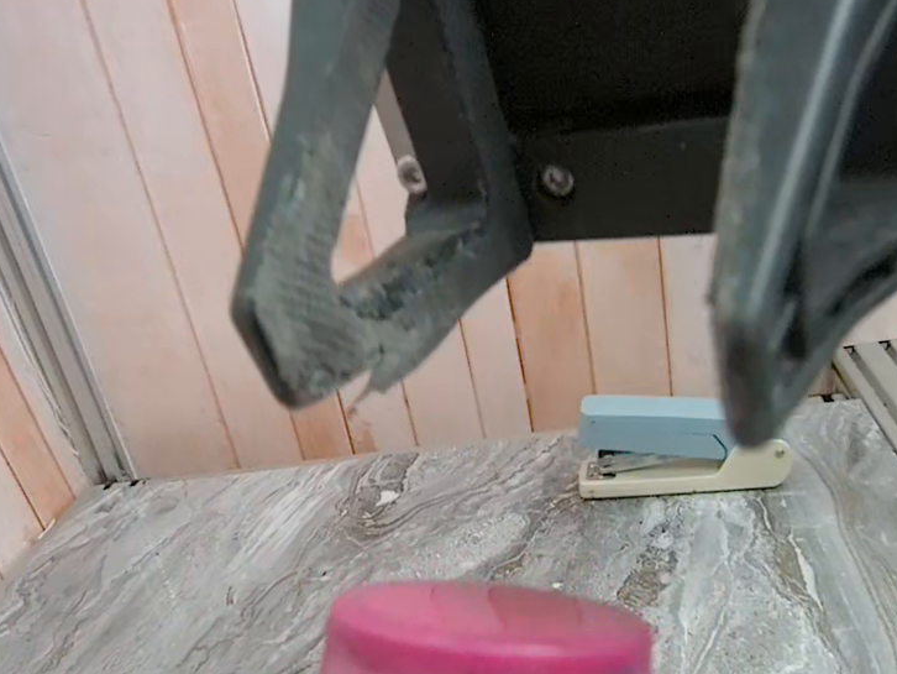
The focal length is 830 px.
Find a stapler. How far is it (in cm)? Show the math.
Position in the image: (657, 447)
Edges: (685, 397), (685, 492)
Span in the image = 492 - 397 = 95 px
Actual span ≈ 6.5 cm
Depth = focal length × actual span / span in the image = 830 × 6.5 / 95 = 56.8 cm
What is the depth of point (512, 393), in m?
0.764
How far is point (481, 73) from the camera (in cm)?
14.0
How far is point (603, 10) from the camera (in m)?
0.133
